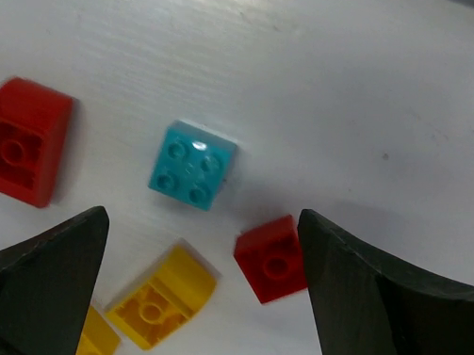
Pushing the cyan lego seen at (193, 162) away from the red lego seen at (28, 113): right or left, camera view?
Answer:
right
If a line-scan sensor read this frame column by column starting from the left edge, which would it capture first, the red lego seen at (28, 113) or the cyan lego seen at (193, 162)?
Answer:
the red lego
